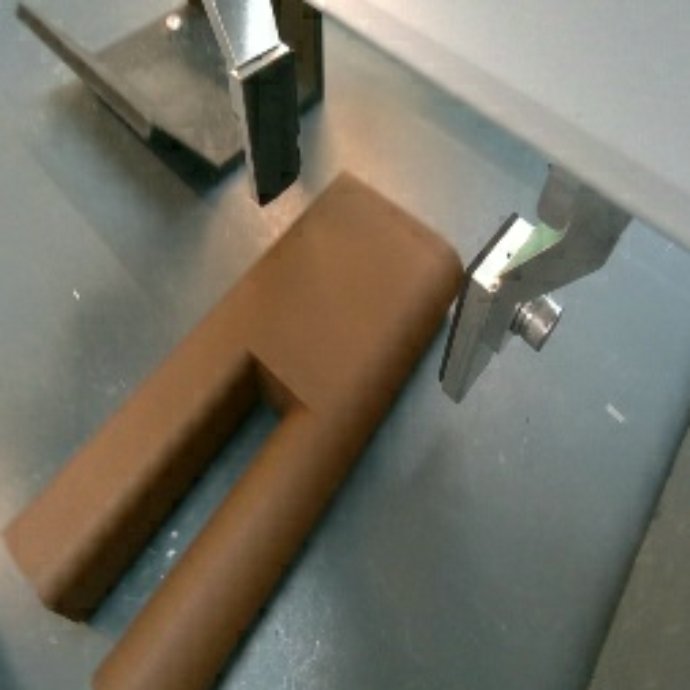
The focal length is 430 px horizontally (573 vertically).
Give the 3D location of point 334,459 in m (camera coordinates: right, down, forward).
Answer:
(-0.003, 0.026, 0.128)

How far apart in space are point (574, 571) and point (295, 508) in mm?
89

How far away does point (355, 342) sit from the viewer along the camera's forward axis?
0.463 feet

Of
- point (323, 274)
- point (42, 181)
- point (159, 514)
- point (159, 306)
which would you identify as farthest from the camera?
point (42, 181)

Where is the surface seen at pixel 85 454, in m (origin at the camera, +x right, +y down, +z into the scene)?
(-0.076, 0.024, 0.122)

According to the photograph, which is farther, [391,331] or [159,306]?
[159,306]

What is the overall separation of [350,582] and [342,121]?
18.2 cm

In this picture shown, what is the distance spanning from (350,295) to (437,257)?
0.036m

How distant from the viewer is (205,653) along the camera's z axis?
0.344 feet

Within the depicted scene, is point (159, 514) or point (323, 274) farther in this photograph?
point (323, 274)

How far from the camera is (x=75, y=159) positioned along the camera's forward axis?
218 mm

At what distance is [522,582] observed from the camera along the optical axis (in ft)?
0.432

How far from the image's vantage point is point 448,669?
4.76 inches

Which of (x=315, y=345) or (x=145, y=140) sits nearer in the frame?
(x=315, y=345)

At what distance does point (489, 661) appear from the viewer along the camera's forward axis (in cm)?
12.2

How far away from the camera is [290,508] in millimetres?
119

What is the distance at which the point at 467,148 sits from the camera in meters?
0.227

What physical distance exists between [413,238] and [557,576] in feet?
0.323

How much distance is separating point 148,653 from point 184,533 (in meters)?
0.037

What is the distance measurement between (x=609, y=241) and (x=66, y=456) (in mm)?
169

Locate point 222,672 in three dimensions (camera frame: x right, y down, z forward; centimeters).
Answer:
(-3.5, 7.0, 11.9)

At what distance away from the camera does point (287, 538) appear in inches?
4.68

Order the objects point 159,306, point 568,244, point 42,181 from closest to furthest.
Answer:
point 568,244
point 159,306
point 42,181
